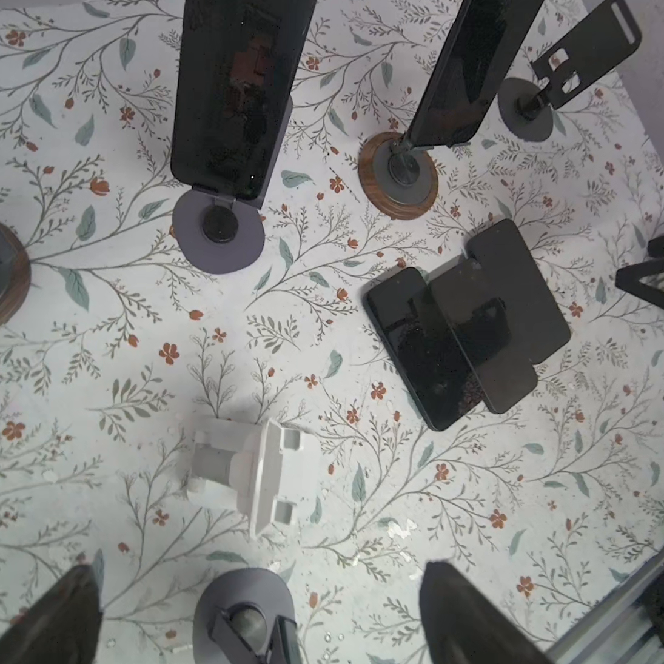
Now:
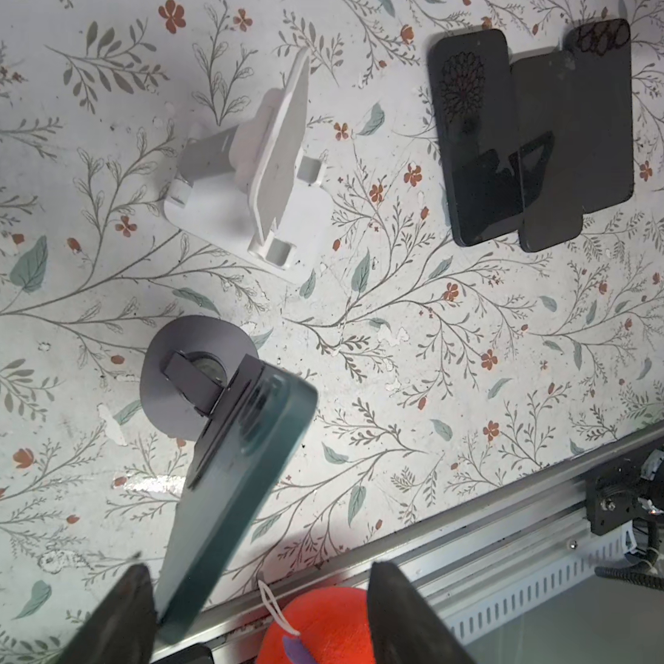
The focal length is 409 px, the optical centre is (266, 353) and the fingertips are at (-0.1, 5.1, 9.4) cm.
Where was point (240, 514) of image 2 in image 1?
out of view
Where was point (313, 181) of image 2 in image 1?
[297, 444]
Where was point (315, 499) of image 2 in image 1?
out of view
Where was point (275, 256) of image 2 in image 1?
[282, 516]
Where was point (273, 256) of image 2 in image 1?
[280, 516]
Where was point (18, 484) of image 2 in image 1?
out of view
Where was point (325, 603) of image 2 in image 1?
out of view
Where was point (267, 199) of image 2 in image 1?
[266, 490]
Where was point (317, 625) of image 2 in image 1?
out of view
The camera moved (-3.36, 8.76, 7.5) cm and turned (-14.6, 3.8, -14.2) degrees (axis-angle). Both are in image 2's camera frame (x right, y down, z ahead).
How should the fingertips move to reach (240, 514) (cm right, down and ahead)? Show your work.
Match in image 1: out of view, so can't triangulate
Depth ~ 8.4 cm
Right of the camera ~ -0.5 cm
Down from the camera ~ 3.1 cm
From the fingertips = (right, down, depth) - fingertips = (-0.5, 3.1, 8.4) - (-0.1, 5.1, 9.4) = (-0.4, -2.0, -1.0) cm
If I closed now, would that point be between the fingertips? no
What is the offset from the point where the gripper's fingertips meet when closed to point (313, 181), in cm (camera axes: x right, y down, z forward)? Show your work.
Match in image 1: (297, 444)
Lens distortion: small, but non-square pixels can throw off triangulation
Depth ~ 24.8 cm
Right of the camera ~ 2.8 cm
Down from the camera ~ -9.8 cm
From the fingertips = (right, down, depth) - fingertips = (2.8, -9.8, 24.8) - (-0.1, 5.1, 9.4) = (2.9, -14.9, 15.4) cm
If I closed now, would that point be between the fingertips? no
